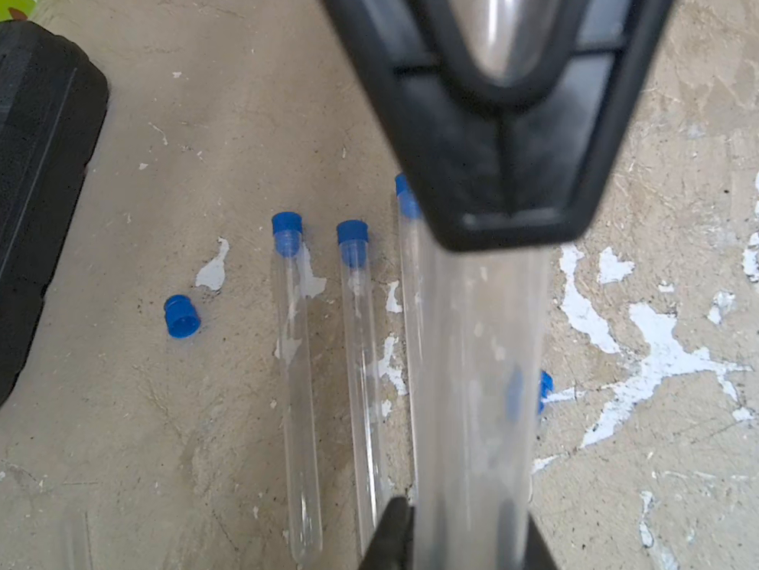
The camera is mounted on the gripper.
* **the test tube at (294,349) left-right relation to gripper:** left
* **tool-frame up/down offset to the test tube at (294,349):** 8.3 cm down
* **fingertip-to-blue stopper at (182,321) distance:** 24.6 cm
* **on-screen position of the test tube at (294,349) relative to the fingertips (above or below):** above
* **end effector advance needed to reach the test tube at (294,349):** 15.3 cm
